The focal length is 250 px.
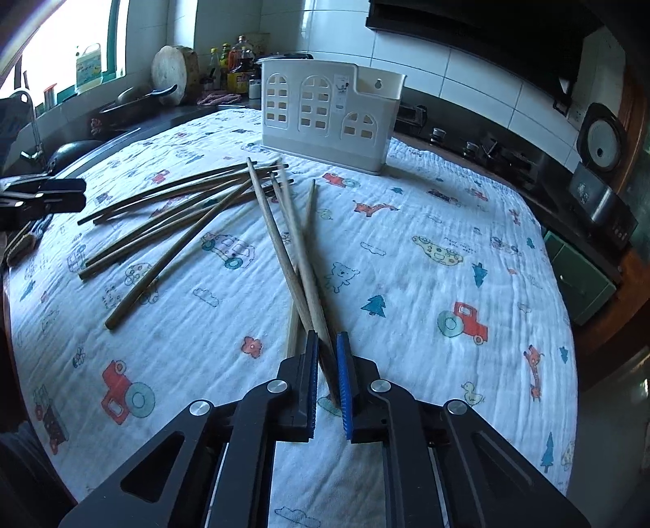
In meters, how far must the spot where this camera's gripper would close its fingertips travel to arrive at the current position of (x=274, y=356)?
0.03

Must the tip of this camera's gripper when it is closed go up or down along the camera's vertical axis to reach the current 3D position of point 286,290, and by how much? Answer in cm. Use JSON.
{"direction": "up", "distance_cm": 2.7}

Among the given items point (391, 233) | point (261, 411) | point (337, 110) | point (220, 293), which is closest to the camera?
point (261, 411)

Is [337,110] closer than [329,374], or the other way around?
[329,374]

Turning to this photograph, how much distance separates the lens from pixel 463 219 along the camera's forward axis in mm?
266

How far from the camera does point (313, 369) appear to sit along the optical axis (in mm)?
91

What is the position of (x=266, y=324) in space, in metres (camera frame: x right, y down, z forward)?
(-0.035, 0.029, 0.146)

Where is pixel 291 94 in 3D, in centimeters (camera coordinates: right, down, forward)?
(-4.4, -24.0, 26.5)

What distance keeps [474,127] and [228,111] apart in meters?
0.94

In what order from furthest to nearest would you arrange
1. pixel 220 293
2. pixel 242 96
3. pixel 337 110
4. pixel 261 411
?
pixel 242 96, pixel 337 110, pixel 220 293, pixel 261 411

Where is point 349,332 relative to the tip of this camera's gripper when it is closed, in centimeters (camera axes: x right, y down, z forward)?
(1.4, -0.3, 2.0)

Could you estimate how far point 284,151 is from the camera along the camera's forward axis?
0.33m

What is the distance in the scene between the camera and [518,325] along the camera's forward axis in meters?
0.16

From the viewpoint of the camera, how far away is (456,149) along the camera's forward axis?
58.4 cm

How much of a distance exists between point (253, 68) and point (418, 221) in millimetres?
1031

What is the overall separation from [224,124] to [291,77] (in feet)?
0.89

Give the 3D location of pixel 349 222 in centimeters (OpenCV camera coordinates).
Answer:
(2.3, -4.8, 22.1)

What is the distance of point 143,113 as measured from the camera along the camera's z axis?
62.5 centimetres

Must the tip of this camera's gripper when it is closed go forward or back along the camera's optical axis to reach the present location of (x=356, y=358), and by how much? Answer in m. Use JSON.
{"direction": "back", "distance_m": 0.030}

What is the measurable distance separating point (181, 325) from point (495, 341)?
8.63 inches

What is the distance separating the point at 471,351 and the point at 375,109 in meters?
0.27

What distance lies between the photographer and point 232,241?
0.19 metres

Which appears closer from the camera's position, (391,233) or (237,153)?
(391,233)

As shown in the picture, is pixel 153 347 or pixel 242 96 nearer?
pixel 153 347

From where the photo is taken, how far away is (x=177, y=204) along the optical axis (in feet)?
0.73

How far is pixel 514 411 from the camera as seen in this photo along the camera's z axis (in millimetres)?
114

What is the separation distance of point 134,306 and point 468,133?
3.871 feet
